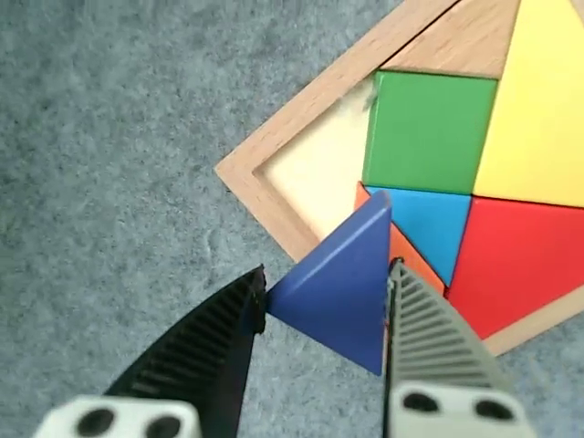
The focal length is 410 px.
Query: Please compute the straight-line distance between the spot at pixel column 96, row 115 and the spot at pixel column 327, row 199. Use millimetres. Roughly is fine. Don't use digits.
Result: eighty-nine millimetres
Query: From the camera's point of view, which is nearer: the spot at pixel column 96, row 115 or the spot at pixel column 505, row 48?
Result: the spot at pixel column 505, row 48
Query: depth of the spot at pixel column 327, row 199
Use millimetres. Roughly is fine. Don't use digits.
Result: one hundred forty-eight millimetres
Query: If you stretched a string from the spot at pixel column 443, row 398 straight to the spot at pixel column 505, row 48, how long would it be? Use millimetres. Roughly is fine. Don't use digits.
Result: one hundred millimetres
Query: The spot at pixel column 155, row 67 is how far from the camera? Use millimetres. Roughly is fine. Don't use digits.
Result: one hundred forty-two millimetres
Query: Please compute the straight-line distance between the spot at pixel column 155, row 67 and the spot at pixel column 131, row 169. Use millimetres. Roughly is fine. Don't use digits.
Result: thirty-nine millimetres
